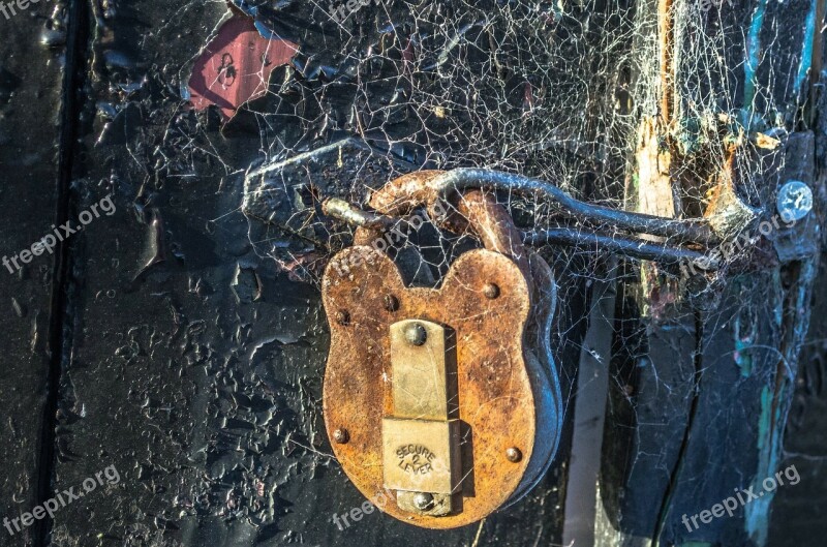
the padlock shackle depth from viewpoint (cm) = 33.1
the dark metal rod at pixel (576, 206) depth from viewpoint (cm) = 34.2
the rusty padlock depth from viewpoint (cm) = 33.0
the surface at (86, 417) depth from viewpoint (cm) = 37.5
